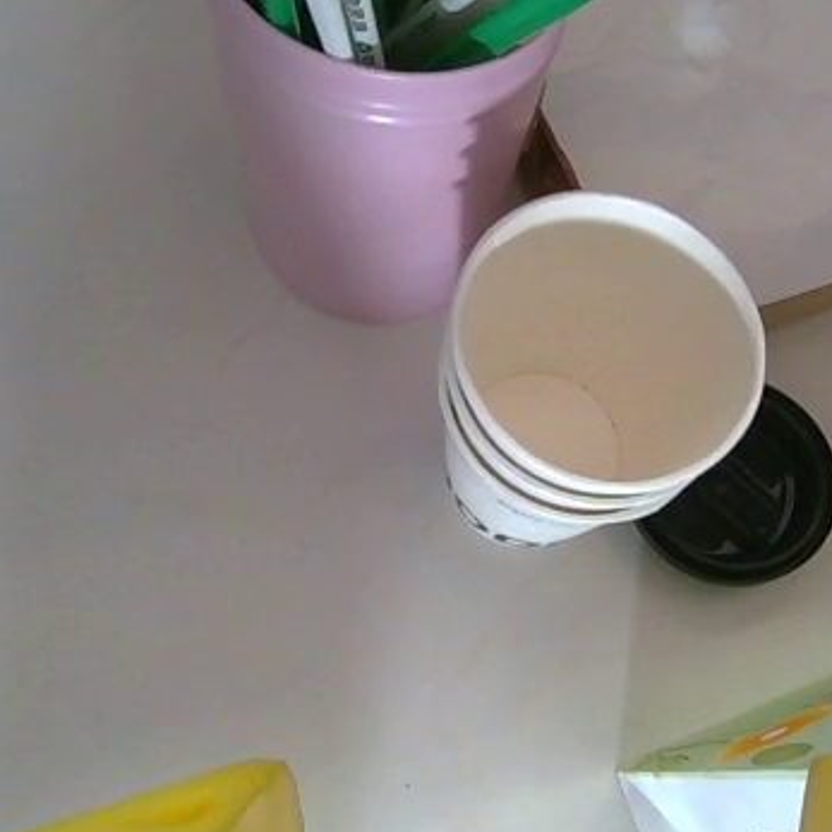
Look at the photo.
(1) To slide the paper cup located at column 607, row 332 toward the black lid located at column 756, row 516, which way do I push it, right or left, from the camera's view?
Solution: Right.
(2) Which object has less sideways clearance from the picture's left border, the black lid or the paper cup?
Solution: The paper cup.
